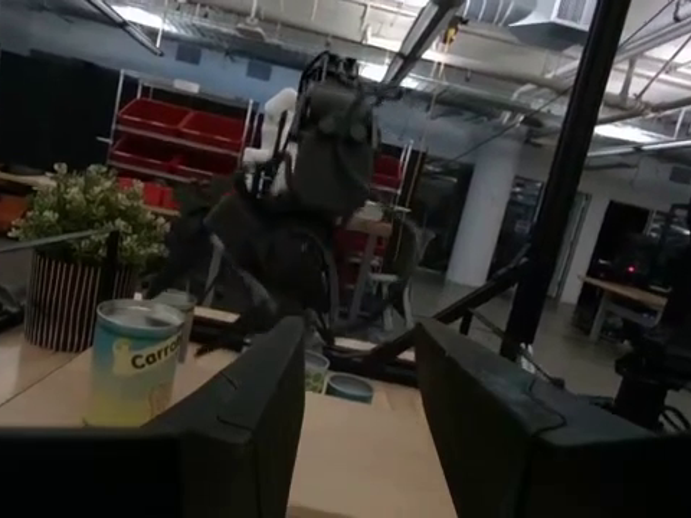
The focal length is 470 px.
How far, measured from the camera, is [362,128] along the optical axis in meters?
0.36

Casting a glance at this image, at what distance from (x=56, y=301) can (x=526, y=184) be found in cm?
483.4

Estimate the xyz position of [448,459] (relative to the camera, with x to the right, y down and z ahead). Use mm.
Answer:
(19, 38, 89)

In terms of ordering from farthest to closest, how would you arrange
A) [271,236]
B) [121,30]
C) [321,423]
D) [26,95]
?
1. [121,30]
2. [26,95]
3. [321,423]
4. [271,236]

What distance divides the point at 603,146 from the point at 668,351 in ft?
14.64

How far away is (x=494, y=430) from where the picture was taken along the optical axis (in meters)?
0.07

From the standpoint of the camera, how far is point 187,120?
348.8cm

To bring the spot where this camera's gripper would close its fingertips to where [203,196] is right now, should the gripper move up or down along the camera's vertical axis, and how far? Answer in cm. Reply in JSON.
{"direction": "up", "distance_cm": 7.6}

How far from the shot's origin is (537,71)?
396.0 centimetres

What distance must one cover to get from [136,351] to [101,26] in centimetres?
507.7

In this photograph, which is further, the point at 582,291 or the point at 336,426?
the point at 582,291

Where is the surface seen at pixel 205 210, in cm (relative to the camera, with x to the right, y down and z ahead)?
(-12.5, -4.3, 40.9)

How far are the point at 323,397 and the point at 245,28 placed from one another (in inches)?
173.47

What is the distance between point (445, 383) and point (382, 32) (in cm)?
440.8

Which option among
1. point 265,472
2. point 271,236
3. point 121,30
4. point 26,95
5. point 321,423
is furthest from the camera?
point 121,30

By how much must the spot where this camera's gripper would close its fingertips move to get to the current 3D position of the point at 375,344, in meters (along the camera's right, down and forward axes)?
(0.047, 0.136, 0.741)

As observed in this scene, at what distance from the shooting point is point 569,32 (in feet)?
10.34

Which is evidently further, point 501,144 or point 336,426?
point 501,144

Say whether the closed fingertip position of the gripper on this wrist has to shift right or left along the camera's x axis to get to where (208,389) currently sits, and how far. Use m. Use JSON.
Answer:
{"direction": "left", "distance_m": 0.026}

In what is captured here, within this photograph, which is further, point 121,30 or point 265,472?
point 121,30

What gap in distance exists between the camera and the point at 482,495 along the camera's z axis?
0.246 ft

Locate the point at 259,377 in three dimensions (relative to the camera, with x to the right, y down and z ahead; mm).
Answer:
(-14, 19, 73)

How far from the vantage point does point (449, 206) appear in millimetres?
4759

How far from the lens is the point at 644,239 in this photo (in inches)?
174.11

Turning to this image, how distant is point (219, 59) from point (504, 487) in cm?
505.6

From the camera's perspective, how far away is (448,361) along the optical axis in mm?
87

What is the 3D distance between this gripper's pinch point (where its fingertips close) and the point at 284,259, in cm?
29.3
